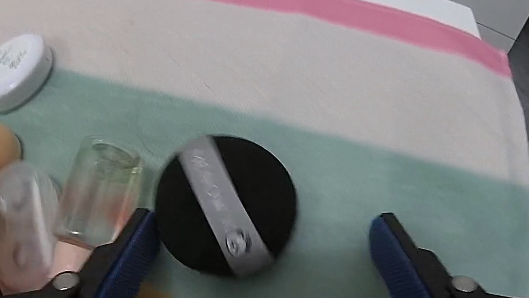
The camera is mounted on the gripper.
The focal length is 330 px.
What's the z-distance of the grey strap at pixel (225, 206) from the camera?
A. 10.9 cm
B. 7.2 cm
A

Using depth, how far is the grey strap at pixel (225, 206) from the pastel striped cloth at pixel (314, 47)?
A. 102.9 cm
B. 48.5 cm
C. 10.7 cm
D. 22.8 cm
C

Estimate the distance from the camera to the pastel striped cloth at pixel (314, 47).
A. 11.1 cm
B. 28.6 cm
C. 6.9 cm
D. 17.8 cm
D

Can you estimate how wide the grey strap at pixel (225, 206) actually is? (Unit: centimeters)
1.3 cm

